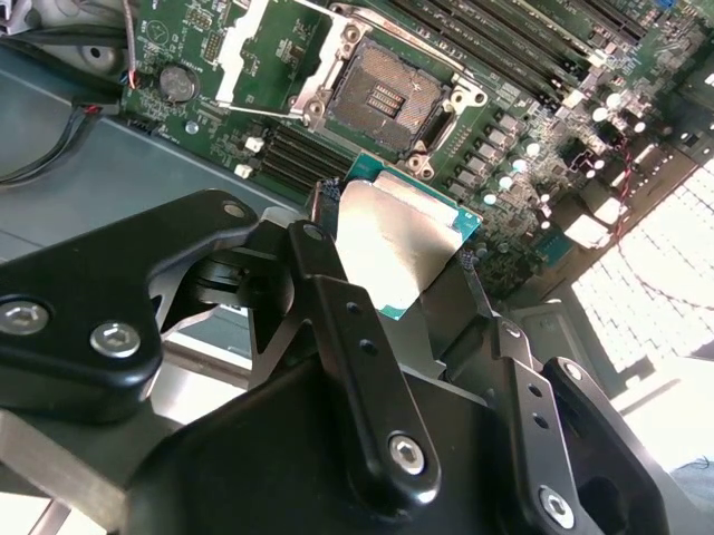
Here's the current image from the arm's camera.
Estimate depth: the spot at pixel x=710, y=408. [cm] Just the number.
21.4

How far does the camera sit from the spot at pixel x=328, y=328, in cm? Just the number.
8.0

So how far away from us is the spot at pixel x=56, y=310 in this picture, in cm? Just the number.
6.2

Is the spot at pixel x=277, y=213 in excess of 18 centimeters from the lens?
No

